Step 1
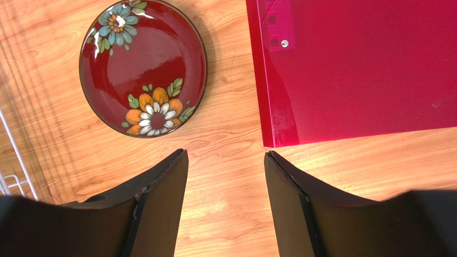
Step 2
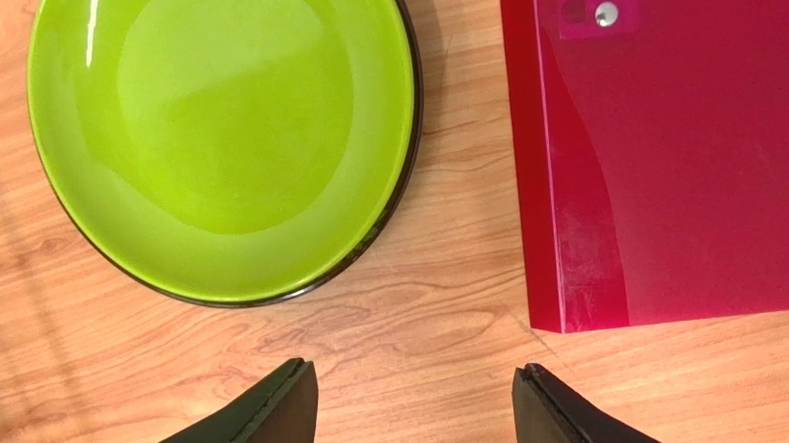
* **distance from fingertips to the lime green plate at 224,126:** 0.151 metres.
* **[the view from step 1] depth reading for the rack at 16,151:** 0.295 metres.
